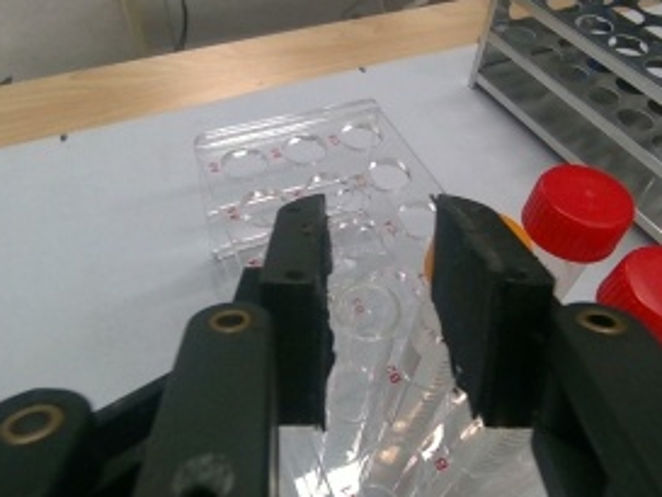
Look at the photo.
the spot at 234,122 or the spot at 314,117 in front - the spot at 314,117
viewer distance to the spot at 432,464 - 4.5 inches
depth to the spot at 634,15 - 11.1 inches
